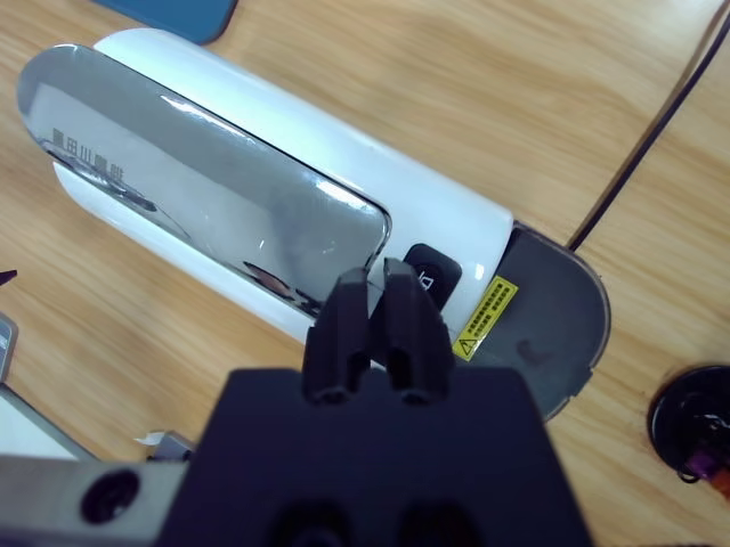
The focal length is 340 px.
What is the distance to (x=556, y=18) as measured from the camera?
28.8 cm

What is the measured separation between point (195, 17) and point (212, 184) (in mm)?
340

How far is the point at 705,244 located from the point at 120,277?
0.60 meters

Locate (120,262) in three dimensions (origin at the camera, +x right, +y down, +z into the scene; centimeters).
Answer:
(-29.8, -3.1, 39.5)

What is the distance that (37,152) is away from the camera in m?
0.40

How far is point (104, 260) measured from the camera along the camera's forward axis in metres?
0.40

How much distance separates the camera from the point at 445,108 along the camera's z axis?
1.031 feet

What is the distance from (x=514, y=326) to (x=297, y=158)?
12.6 centimetres

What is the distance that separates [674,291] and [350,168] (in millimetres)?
332

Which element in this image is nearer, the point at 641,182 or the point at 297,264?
the point at 297,264

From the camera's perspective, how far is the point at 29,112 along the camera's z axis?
13.7cm

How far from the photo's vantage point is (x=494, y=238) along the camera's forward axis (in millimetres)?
125

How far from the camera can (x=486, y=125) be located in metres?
0.31

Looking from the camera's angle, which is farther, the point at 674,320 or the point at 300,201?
the point at 674,320

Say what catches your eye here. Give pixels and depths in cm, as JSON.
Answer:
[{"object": "black button", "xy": [432, 274], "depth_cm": 11.8}]

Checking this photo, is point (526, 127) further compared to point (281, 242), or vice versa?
point (526, 127)

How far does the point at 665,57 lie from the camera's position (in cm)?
27.7

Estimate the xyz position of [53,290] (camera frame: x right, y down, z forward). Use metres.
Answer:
(-0.404, 0.001, 0.417)
